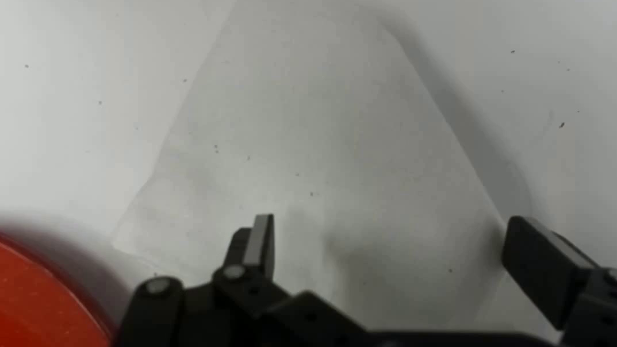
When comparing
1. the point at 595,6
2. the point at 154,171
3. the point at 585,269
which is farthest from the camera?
the point at 154,171

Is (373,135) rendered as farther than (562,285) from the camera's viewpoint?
Yes

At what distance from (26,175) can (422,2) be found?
0.23 metres

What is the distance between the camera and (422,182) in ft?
0.64

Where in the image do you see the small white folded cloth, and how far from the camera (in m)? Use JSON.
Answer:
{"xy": [309, 123], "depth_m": 0.205}

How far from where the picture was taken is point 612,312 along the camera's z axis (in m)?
0.09

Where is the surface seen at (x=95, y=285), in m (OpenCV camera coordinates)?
(-0.121, 0.064, 0.238)

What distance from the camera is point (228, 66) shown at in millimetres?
213

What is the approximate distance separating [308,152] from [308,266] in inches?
2.20

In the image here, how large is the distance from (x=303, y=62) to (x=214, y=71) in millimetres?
46

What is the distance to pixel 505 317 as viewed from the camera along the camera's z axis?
0.653ft

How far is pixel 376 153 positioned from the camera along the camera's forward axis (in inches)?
7.81

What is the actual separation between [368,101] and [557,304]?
11.4 centimetres

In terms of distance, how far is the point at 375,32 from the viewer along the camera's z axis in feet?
0.66

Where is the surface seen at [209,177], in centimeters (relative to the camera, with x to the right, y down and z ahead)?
(-5.1, 0.2, 21.6)

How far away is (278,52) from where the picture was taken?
0.681ft

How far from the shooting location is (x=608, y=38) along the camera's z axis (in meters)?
0.19

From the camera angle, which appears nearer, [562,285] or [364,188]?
[562,285]
